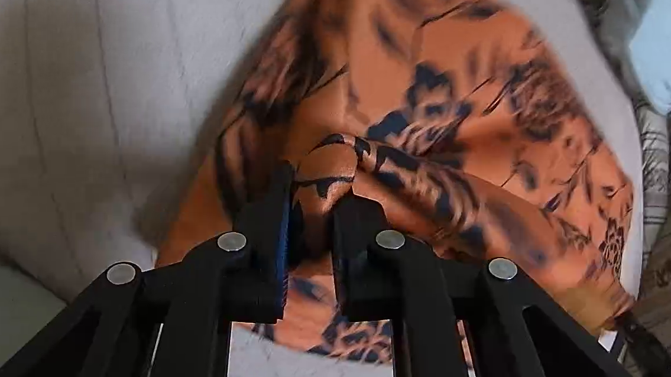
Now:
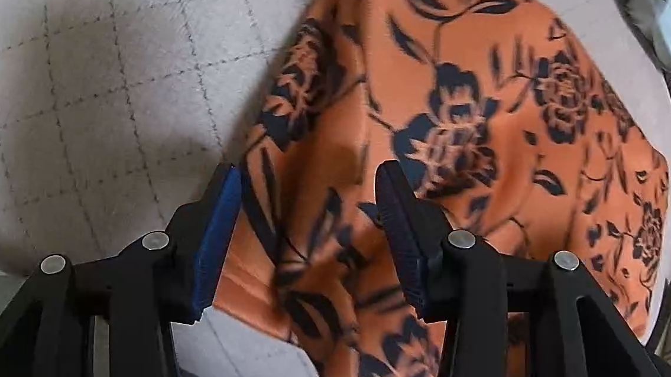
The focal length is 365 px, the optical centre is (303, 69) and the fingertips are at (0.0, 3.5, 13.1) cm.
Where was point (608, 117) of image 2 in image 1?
[579, 125]
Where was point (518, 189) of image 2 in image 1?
[488, 188]
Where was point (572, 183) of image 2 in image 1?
[541, 185]
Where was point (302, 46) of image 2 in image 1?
[284, 33]
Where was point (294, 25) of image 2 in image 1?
[275, 15]
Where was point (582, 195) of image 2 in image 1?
[545, 198]
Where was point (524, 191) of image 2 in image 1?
[493, 191]
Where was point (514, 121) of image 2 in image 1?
[487, 123]
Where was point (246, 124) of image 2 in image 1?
[221, 109]
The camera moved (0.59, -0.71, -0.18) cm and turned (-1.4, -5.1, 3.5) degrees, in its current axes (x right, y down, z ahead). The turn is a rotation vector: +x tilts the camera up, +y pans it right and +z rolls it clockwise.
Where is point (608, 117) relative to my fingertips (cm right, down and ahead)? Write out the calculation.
Same point in image 1: (579, 125)
Lens distortion: too large to triangulate
Estimated depth ≈ 20.2 cm
Right of the camera ≈ 23.2 cm
Down from the camera ≈ 3.6 cm
From the fingertips = (right, down, depth) - fingertips = (23.2, 3.6, 20.2) - (0.0, 3.5, 13.1) = (23.2, 0.1, 7.1) cm
Would the fingertips close on that exact spot? no
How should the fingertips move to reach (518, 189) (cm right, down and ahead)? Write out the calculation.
Same point in image 1: (488, 188)
Lens distortion: too large to triangulate
Estimated depth ≈ 16.1 cm
Right of the camera ≈ 11.4 cm
Down from the camera ≈ 6.3 cm
From the fingertips = (right, down, depth) - fingertips = (11.4, 6.3, 16.1) - (0.0, 3.5, 13.1) = (11.4, 2.8, 3.0) cm
Would the fingertips close on that exact spot? no
